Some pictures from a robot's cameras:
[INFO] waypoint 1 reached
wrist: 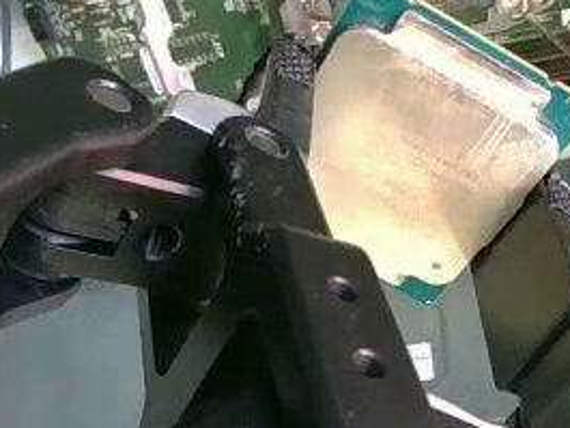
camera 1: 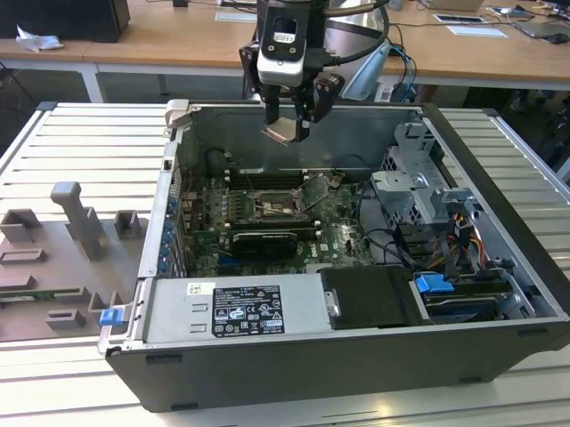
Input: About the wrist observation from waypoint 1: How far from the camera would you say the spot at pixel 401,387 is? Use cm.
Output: The camera is 7.7 centimetres from the spot at pixel 401,387.
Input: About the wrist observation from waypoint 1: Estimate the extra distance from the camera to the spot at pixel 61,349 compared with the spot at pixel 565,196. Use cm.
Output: Depth difference is 18.2 centimetres.
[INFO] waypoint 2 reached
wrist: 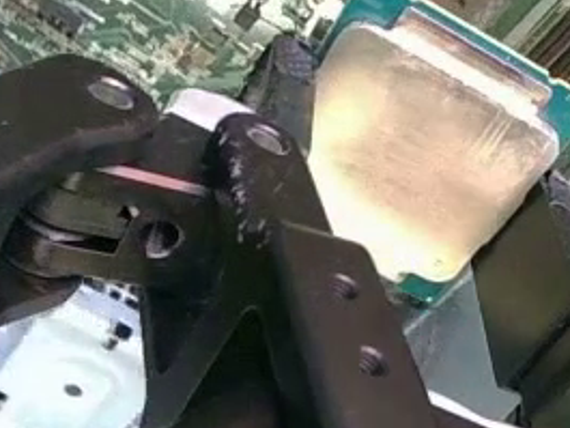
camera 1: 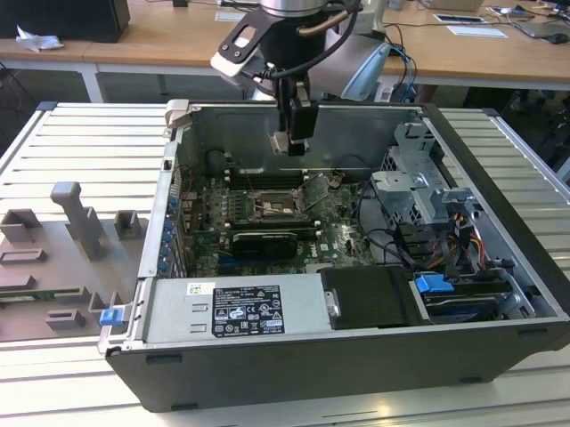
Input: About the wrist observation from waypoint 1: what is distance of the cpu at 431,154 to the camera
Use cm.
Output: Roughly 14.1 centimetres.
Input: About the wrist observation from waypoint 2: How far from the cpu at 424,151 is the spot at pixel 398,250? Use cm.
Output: Roughly 2.2 centimetres.
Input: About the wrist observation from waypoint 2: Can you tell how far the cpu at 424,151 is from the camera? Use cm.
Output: 14.1 centimetres, roughly.
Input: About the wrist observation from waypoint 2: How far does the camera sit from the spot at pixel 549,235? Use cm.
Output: I'd estimate 13.6 centimetres.
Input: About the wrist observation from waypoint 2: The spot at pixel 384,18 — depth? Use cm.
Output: I'd estimate 13.2 centimetres.
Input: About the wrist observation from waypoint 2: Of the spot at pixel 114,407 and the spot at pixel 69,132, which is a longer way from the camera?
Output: I think the spot at pixel 114,407.
